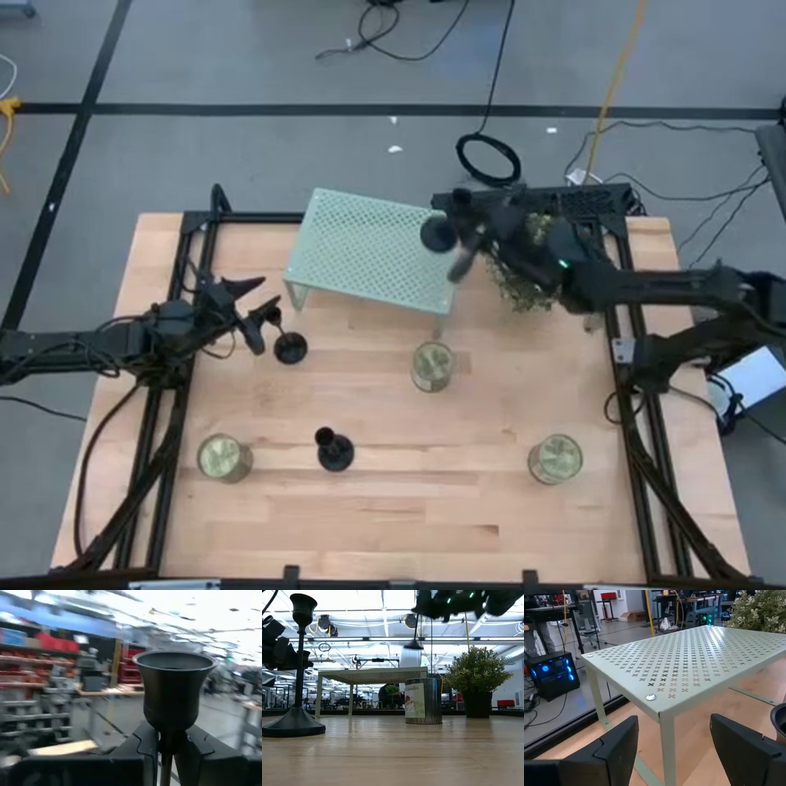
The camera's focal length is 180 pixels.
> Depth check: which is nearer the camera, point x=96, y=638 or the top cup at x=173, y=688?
the top cup at x=173, y=688
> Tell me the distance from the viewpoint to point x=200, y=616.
approximately 4.45 m
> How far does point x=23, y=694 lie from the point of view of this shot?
approximately 1.95 m
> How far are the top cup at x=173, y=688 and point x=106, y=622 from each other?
approximately 4.75 m
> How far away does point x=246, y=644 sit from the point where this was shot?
approximately 4.50 m
